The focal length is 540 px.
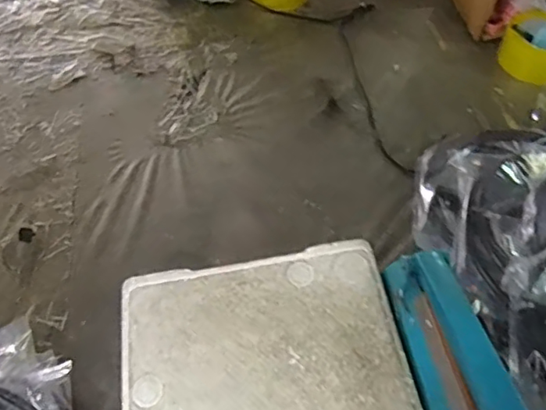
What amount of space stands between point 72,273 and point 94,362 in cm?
12.4

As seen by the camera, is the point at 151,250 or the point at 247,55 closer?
the point at 151,250

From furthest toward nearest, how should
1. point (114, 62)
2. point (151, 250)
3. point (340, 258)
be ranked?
point (114, 62)
point (151, 250)
point (340, 258)

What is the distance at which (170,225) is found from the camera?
728mm

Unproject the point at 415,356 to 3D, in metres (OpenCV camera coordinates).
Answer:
(0.147, 0.154, 0.570)

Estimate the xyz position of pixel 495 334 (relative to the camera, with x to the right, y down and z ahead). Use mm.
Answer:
(236, 136, 585)

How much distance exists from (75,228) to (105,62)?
0.318 meters

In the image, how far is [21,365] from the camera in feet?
1.958

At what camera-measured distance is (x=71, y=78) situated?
0.880 m

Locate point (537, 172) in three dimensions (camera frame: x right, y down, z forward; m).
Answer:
(0.326, -0.040, 0.663)

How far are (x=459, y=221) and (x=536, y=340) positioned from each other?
16.3cm

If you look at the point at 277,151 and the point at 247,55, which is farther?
the point at 247,55

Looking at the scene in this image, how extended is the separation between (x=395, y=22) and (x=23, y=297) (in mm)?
729

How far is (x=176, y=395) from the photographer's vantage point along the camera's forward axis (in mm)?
547

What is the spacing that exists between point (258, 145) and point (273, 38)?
24.8 cm

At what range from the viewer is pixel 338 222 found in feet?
2.380

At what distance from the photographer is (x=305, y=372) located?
0.560 m

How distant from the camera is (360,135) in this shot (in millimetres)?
805

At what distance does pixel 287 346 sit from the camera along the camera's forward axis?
575mm

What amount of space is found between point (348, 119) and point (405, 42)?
0.206 meters

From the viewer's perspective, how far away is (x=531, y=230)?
0.598 meters

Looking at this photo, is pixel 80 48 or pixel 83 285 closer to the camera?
pixel 83 285

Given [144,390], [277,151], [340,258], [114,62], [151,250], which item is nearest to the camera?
[144,390]
